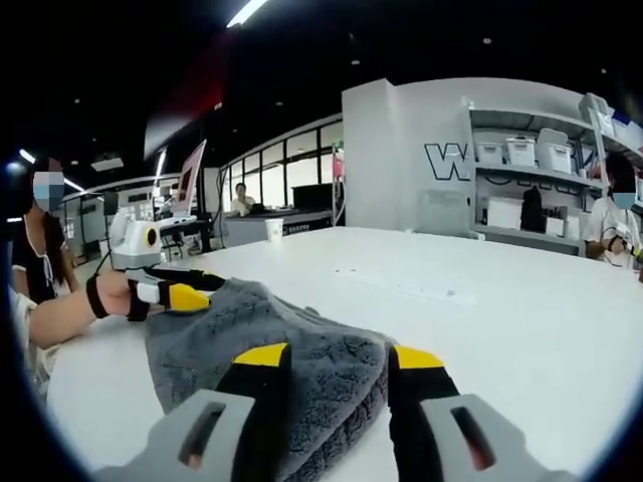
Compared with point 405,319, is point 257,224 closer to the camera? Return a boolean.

false

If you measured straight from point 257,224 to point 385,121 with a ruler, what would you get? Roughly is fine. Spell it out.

six feet

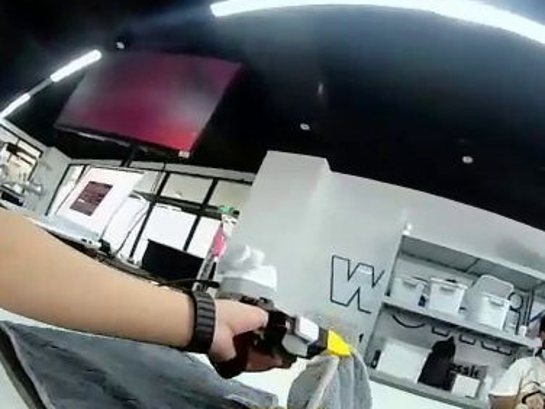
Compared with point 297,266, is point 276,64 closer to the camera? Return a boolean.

true

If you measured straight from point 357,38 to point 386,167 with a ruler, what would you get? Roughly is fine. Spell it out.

five feet

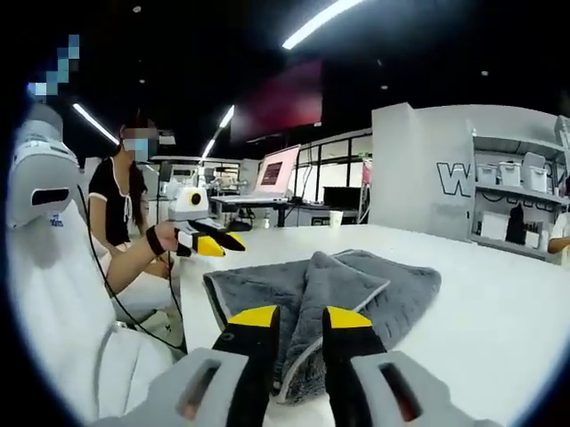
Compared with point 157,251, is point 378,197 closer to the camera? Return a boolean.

false

